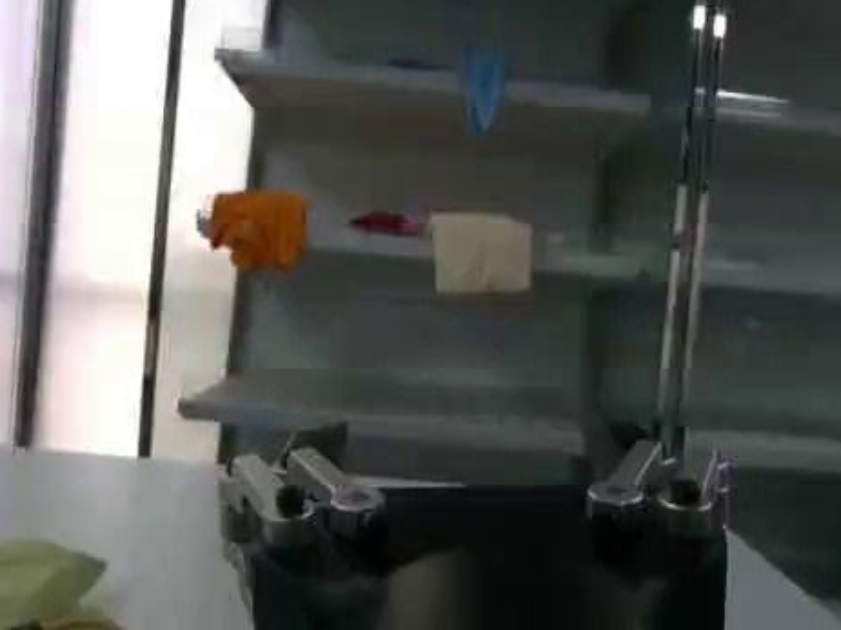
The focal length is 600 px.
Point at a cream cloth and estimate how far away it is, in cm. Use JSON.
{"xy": [480, 240], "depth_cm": 118.9}
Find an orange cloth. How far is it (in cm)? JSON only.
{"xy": [258, 218], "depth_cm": 115.4}
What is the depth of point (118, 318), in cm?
176.7
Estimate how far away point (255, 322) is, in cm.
154.6
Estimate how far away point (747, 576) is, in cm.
51.0
